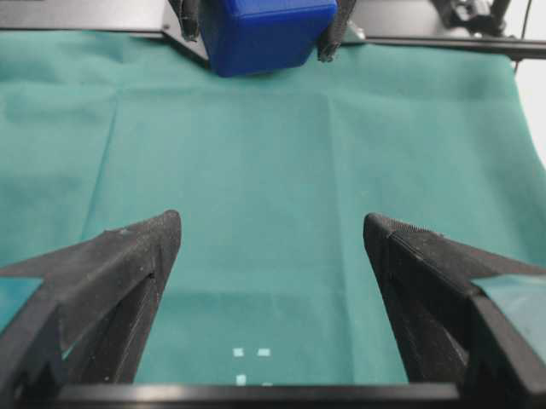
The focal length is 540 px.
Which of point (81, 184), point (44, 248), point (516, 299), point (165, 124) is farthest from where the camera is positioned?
point (165, 124)

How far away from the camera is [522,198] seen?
53.6cm

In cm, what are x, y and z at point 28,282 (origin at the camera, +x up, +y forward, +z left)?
(-1.4, 9.6, 4.2)

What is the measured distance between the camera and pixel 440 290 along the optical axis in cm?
11.0

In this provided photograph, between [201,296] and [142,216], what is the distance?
0.335 ft

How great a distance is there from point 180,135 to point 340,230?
197 mm

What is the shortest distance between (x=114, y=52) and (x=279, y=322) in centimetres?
39.1

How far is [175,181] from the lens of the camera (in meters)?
0.531

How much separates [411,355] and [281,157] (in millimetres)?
435

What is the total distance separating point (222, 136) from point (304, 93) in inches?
4.54

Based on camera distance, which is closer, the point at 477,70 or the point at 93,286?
the point at 93,286

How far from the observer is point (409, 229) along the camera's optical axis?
5.55 inches

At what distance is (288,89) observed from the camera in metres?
0.621

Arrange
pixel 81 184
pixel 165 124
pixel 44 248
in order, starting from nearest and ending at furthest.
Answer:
pixel 44 248, pixel 81 184, pixel 165 124

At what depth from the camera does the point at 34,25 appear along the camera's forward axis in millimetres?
669

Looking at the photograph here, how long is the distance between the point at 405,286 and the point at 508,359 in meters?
0.048

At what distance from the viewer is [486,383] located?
93mm

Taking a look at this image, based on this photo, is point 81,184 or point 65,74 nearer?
point 81,184

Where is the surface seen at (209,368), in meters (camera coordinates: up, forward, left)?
(-0.129, 0.418, 0.042)

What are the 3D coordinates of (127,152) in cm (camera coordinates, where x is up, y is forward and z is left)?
(5.0, 55.2, 13.8)

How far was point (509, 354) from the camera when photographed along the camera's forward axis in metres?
0.088

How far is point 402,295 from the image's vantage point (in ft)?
0.460

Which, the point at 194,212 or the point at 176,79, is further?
the point at 176,79
